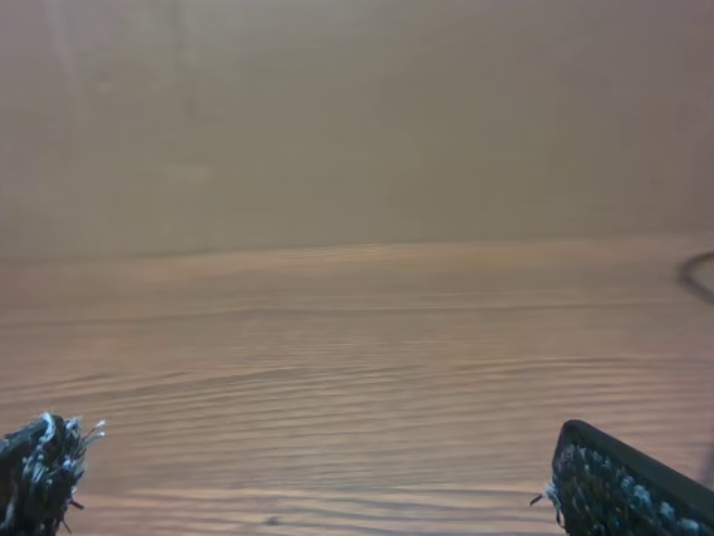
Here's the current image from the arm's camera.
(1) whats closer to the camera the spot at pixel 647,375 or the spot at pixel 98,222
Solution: the spot at pixel 647,375
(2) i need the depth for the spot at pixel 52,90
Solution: 0.546 m
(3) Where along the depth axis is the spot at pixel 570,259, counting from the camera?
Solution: 0.581 m
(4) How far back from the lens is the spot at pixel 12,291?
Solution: 0.558 m
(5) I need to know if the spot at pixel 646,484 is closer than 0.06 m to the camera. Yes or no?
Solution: no
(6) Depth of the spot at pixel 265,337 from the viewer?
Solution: 0.454 m
